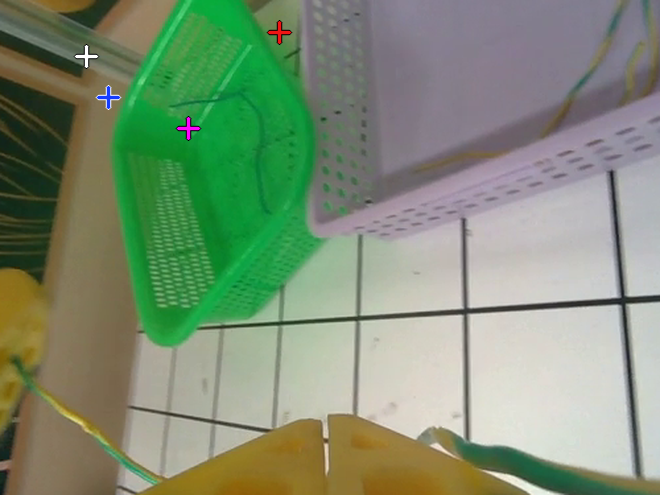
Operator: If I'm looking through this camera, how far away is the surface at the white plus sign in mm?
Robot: 786
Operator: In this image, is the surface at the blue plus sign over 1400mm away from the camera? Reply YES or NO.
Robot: NO
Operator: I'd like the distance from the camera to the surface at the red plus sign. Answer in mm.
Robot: 611
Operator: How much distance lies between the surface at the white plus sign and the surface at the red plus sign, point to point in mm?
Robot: 361
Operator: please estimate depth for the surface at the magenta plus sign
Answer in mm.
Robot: 691
